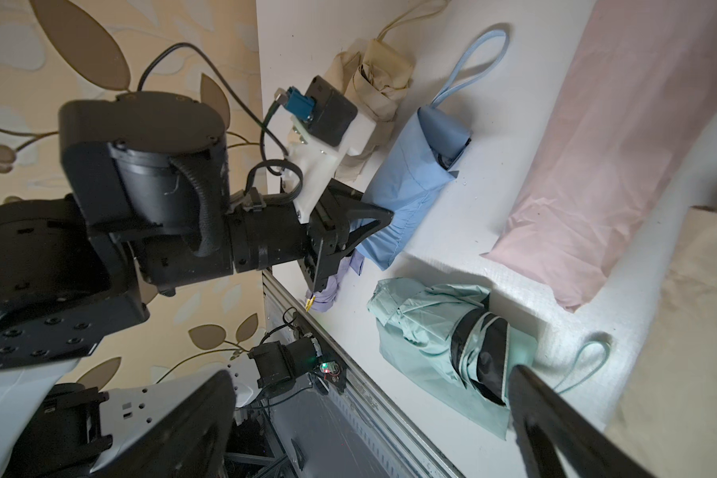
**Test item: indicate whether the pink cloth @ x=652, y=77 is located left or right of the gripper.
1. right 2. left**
1

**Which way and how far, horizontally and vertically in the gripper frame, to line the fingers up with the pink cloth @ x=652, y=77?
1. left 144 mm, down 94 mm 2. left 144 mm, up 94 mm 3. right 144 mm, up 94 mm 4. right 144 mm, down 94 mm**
3

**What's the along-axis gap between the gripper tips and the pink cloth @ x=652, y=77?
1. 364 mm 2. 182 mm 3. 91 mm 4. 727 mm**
3

